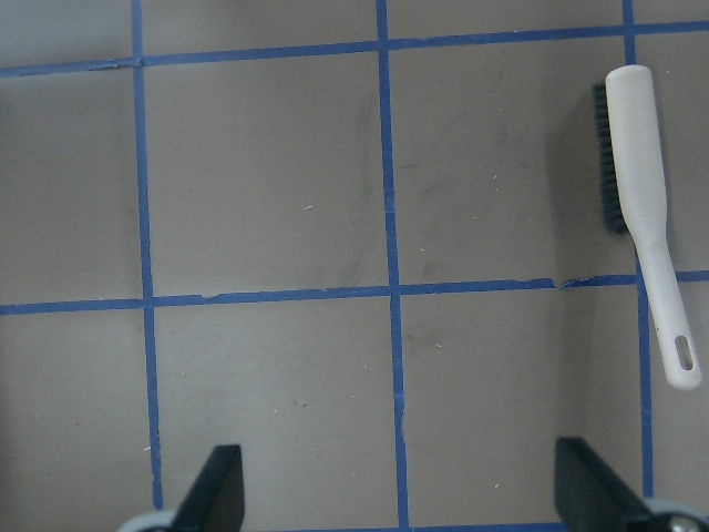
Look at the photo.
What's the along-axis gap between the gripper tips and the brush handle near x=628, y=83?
Roughly 30 cm ahead of the tips.

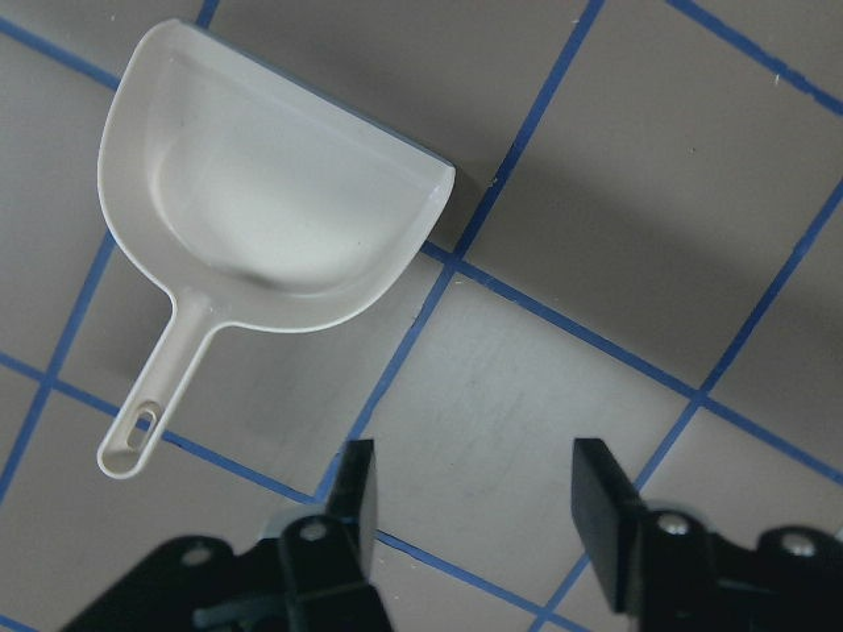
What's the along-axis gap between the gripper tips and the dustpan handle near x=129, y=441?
Roughly 28 cm ahead of the tips.

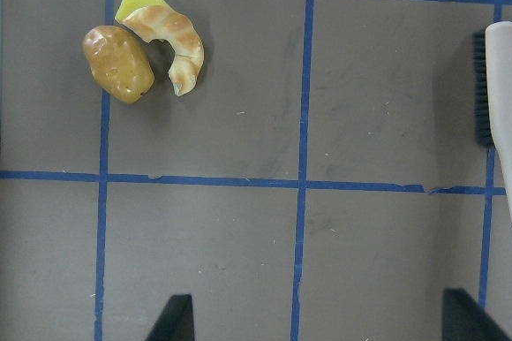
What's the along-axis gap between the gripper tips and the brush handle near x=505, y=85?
Roughly 31 cm ahead of the tips.

